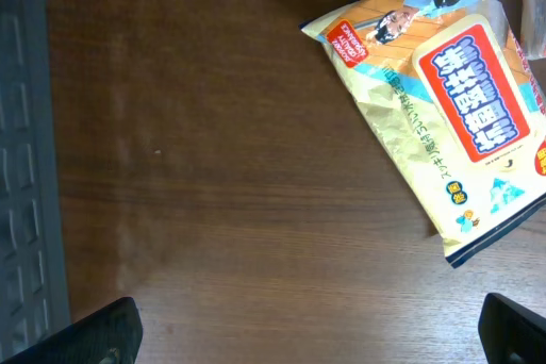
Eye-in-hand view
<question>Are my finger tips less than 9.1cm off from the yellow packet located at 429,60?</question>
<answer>Nope.</answer>
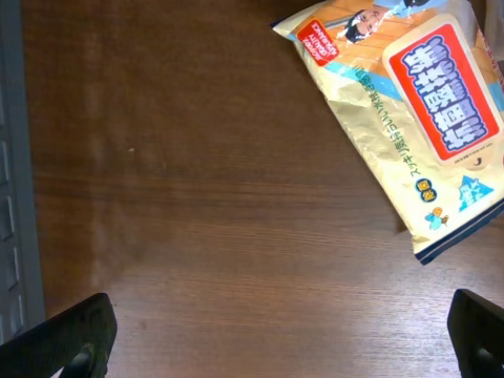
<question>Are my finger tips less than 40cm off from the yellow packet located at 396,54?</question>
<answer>Yep.</answer>
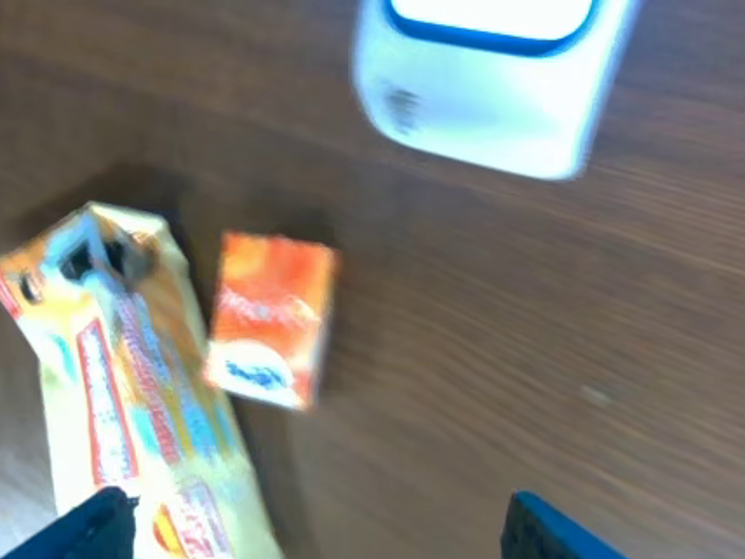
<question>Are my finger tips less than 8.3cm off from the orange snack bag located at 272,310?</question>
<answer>Nope.</answer>
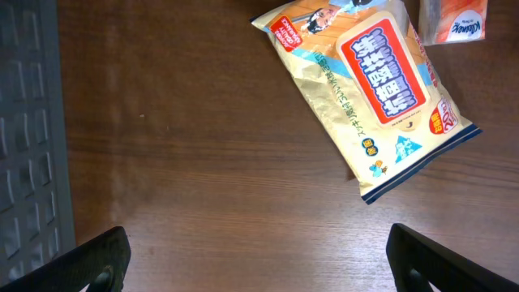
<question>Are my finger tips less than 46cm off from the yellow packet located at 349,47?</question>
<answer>Yep.</answer>
